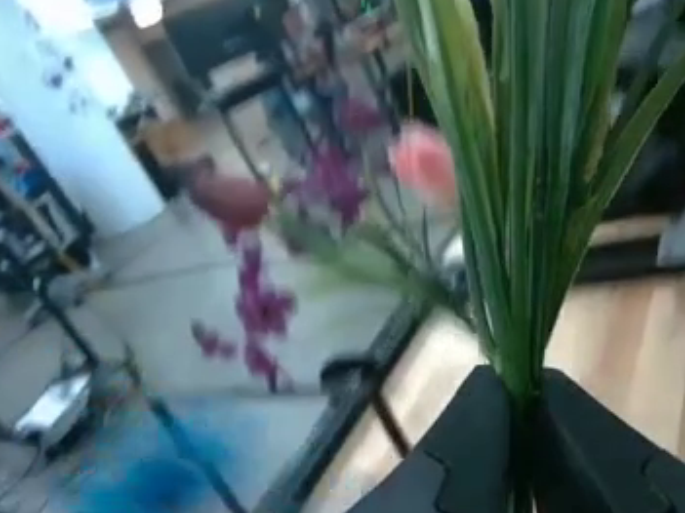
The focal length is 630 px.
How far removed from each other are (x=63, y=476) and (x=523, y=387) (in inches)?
113.61

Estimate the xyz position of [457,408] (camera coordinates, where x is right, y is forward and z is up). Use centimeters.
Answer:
(1.6, 8.5, -2.1)

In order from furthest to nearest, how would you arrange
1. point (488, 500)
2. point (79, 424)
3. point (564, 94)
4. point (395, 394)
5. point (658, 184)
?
point (79, 424) → point (395, 394) → point (658, 184) → point (564, 94) → point (488, 500)

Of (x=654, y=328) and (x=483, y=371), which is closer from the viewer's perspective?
(x=483, y=371)

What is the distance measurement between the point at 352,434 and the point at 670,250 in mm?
371

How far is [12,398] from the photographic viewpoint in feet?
11.034

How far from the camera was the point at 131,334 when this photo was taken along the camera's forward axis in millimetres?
3585

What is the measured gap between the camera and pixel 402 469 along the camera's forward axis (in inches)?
2.66

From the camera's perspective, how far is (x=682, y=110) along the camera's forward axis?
41.8 cm

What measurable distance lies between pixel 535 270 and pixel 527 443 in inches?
1.05

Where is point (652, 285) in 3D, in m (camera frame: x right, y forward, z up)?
(0.314, 0.596, -0.029)

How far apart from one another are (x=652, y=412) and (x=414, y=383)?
26.3 centimetres

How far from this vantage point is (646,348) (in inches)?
20.62

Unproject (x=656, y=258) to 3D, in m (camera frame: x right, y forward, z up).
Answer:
(0.318, 0.597, -0.001)

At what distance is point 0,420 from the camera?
3152mm

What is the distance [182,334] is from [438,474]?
3.345 m

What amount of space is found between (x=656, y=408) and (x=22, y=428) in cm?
300.9

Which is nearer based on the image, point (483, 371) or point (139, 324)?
point (483, 371)

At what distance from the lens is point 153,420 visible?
2698mm

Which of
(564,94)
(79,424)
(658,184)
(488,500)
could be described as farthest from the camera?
(79,424)

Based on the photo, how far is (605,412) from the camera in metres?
0.080

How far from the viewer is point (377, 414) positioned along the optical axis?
63.8cm

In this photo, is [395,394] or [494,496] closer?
[494,496]
